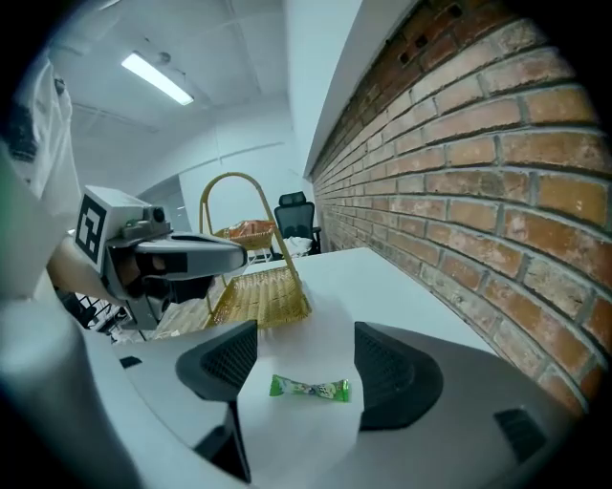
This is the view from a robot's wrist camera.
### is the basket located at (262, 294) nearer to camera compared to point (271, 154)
Yes

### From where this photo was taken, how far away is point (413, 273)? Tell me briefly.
Looks like 0.38 meters.

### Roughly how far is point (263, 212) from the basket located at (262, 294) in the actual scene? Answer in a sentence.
That's roughly 2.40 meters.

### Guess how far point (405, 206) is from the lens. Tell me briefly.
About 0.37 meters.

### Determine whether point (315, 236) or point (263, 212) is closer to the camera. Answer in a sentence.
Point (315, 236) is closest.

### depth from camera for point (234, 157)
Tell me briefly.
Approximately 2.15 meters.

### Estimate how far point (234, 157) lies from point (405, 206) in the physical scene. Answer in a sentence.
My estimate is 2.84 meters.

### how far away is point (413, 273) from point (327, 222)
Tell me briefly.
Approximately 1.30 meters.

